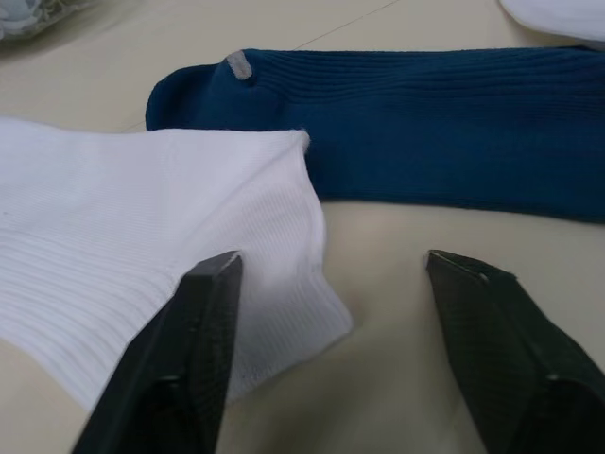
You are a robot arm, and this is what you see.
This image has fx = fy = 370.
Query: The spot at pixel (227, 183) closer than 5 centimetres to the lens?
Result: No.
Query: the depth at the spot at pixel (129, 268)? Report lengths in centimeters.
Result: 10.4
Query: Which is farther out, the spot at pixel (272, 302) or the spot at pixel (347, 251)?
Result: spot at pixel (347, 251)
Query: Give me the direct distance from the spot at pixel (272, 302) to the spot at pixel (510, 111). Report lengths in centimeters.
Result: 9.7
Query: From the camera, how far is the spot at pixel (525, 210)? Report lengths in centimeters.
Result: 10.5
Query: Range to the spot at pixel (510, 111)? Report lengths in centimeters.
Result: 12.0
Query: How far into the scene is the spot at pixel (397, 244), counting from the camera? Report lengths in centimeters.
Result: 10.8
